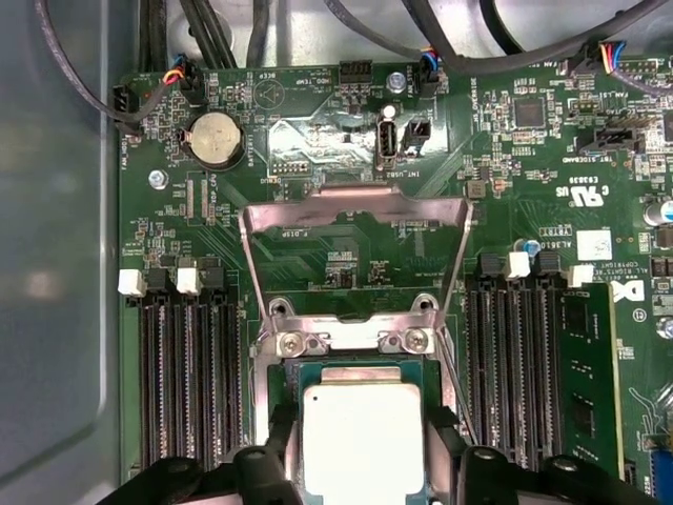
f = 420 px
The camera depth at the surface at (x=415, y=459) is 14.0 centimeters.
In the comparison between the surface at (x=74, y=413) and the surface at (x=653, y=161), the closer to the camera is the surface at (x=74, y=413).
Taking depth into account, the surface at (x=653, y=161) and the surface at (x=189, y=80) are 18.0 centimeters apart.
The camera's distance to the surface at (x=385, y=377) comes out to 14.9 centimeters.
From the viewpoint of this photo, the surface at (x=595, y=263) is 15.9 centimeters away.
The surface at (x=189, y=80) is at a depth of 15.1 centimeters.
